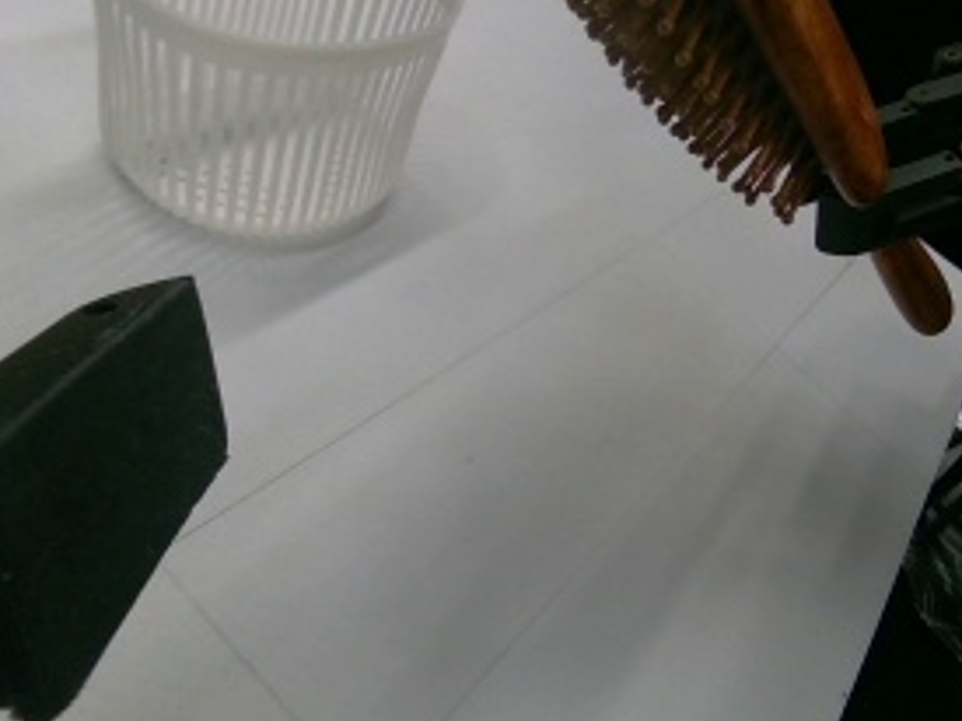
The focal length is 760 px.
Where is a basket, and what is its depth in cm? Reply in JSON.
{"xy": [267, 50], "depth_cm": 23.7}
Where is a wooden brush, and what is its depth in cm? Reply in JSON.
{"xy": [778, 117], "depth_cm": 17.8}
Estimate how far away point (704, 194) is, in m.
0.494
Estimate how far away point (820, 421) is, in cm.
39.4
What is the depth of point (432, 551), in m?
0.257
